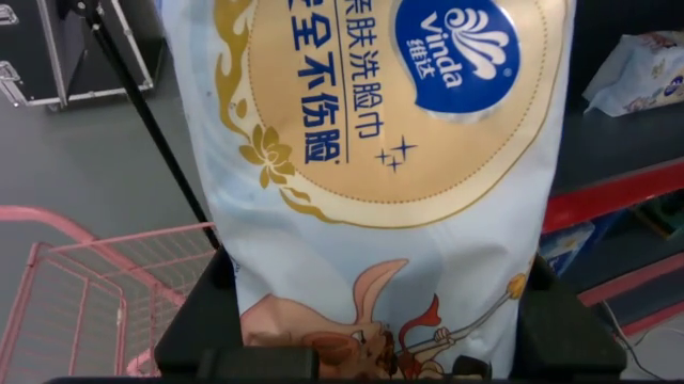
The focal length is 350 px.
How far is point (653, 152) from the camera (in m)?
0.500
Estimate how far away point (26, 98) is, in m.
2.034
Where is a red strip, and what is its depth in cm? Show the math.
Pixel: (575, 207)
Endpoints: (609, 182), (617, 209)
Apparent size = sqrt((617 - 609)^2 + (209 - 182)^2) = 28 px
True size ≈ 3.7 cm
Depth = focal length * true size / apparent size = 350 * 3.7 / 28 = 46.2 cm
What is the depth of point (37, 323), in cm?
126.7
